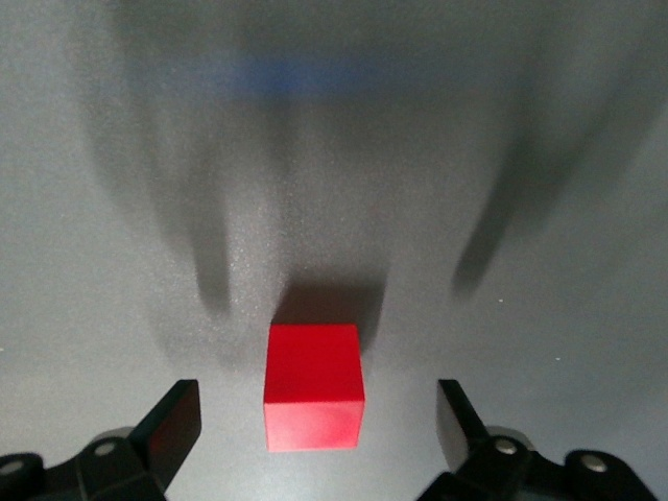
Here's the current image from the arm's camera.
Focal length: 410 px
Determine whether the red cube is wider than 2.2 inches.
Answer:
no
